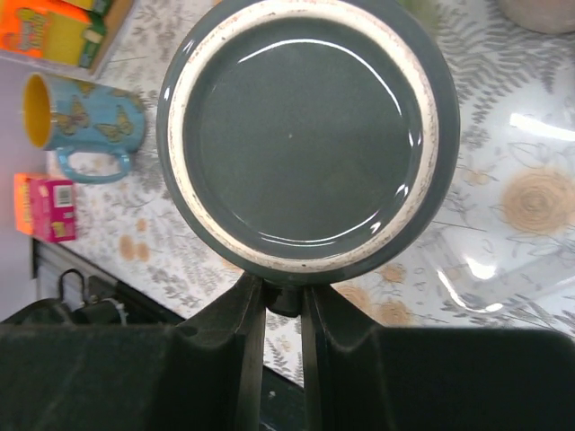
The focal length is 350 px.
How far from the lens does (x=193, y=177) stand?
0.094 metres

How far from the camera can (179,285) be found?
0.466m

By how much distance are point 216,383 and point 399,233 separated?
6.1cm

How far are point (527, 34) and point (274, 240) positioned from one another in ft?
0.819

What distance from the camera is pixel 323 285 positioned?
0.107 metres

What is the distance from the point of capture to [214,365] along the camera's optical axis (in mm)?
46

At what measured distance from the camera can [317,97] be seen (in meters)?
0.085

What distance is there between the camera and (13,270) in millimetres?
685

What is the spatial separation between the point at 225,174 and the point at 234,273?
324mm

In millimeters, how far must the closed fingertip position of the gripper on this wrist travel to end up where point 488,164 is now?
190

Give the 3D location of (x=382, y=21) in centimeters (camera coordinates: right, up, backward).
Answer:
(2.1, 4.4, -7.8)

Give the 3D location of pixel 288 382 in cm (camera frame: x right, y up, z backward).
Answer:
(0.1, -17.8, -38.2)

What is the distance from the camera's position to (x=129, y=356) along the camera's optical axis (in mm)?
32

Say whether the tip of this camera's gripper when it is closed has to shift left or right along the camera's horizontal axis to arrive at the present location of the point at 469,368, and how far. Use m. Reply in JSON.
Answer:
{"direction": "right", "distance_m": 0.018}

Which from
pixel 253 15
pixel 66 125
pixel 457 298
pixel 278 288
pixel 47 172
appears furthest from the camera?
pixel 47 172

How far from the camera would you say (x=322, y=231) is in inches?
3.75

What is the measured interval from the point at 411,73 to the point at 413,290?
247 mm

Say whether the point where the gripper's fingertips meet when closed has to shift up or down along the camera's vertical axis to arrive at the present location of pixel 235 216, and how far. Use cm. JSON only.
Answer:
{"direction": "up", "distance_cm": 2.0}

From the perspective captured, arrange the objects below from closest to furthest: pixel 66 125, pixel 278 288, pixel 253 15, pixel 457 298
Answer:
pixel 253 15, pixel 278 288, pixel 457 298, pixel 66 125

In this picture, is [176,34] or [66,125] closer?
[66,125]

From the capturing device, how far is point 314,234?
0.096 m

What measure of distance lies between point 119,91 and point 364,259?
0.456 meters

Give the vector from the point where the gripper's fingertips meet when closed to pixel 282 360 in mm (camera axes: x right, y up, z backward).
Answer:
(-4, -134, -234)

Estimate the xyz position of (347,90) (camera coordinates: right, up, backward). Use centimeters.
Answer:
(1.4, 3.1, -8.4)

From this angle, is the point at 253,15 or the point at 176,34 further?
the point at 176,34

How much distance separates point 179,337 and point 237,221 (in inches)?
2.38

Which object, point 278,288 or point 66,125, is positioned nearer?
point 278,288
